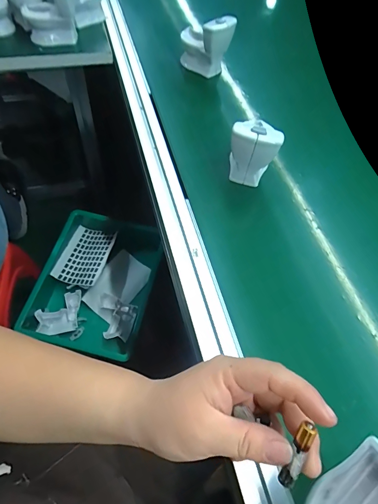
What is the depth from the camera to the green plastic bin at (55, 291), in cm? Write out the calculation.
Edge pixels: (111, 219), (70, 348)
Real size parallel to the image plane ≈ 35.1 cm
Size in the image = sqrt((111 - 70)^2 + (348 - 219)^2) = 135 px
Focal length ≈ 320 px
Distance from the camera = focal length * real size / size in the image = 320 * 35.1 / 135 = 83.2 cm
